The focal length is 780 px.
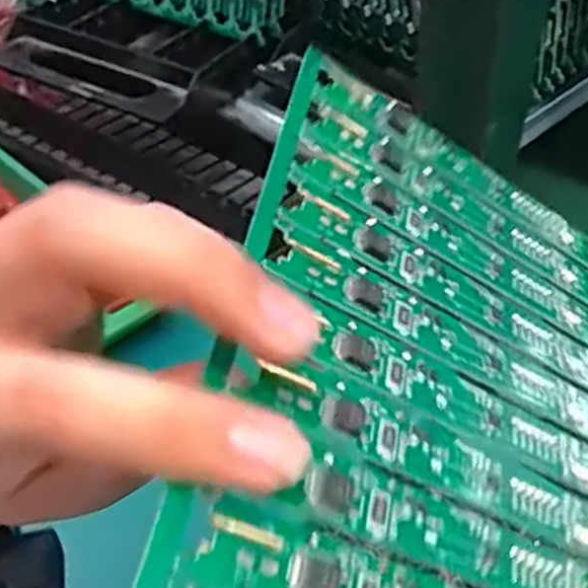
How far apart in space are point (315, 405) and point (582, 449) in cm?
7.8

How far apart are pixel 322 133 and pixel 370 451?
8.7cm

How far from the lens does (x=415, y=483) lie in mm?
154

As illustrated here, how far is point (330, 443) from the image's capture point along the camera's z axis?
149 millimetres

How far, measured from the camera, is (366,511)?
144mm

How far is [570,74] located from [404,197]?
320mm

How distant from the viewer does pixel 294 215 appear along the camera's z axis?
0.588 ft

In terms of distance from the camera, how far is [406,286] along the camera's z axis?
186 millimetres

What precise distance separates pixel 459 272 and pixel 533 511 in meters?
0.064

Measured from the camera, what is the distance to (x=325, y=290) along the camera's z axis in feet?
0.563

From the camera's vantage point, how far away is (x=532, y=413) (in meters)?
0.184

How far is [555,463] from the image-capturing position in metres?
0.179

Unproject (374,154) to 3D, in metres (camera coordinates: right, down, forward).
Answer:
(0.022, -0.036, 0.208)

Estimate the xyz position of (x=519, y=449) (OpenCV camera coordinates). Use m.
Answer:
(0.053, 0.036, 0.175)

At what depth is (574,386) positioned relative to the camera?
0.653 feet

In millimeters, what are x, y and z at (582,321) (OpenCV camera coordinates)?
(84, 8, 217)
